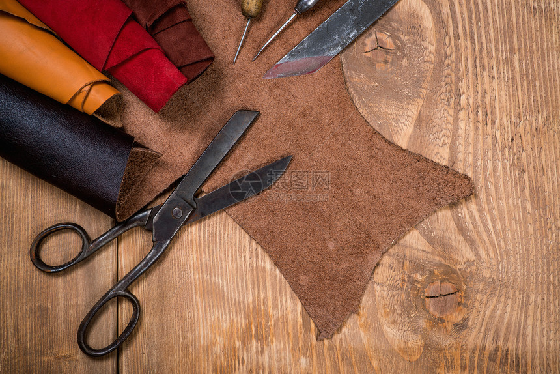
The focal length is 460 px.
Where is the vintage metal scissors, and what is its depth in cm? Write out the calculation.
Position in the image: (168, 220)
Edge pixels: (79, 328), (256, 115)
Apparent span = √((256 - 79)² + (328 - 115)²) = 277 px
Real span ≈ 24.3 cm
Distance from the camera = focal length · real span / apparent span = 460 · 24.3 / 277 = 40.4 cm
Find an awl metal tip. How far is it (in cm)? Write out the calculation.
Position in the image: (276, 34)
Edge pixels: (252, 60), (296, 12)
Apparent span = √((296 - 252)² + (60 - 12)²) = 65 px
Real span ≈ 5.8 cm
Distance from the camera = focal length · real span / apparent span = 460 · 5.8 / 65 = 41.0 cm
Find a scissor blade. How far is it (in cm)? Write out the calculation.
Position in the image: (232, 191)
Edge pixels: (146, 229), (290, 159)
Apparent span = √((290 - 146)² + (229 - 159)²) = 160 px
Real span ≈ 14.1 cm
Distance from the camera = focal length · real span / apparent span = 460 · 14.1 / 160 = 40.5 cm
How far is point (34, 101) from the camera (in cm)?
36.9
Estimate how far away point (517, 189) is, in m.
0.424
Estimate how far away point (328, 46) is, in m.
0.414
